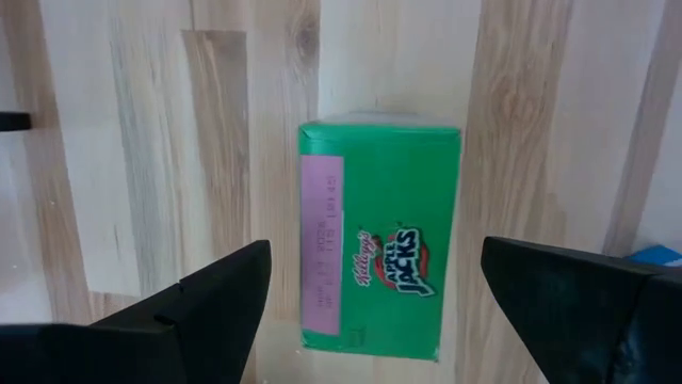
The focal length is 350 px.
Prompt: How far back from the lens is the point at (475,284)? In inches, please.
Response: 8.9 in

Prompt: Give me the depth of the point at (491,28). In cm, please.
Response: 18.6 cm

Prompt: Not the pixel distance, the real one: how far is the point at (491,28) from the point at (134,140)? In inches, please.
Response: 9.0 in

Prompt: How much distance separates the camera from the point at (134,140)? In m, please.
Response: 0.226 m

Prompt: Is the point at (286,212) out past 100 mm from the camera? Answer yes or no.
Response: yes

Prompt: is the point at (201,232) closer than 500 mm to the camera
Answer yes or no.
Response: yes

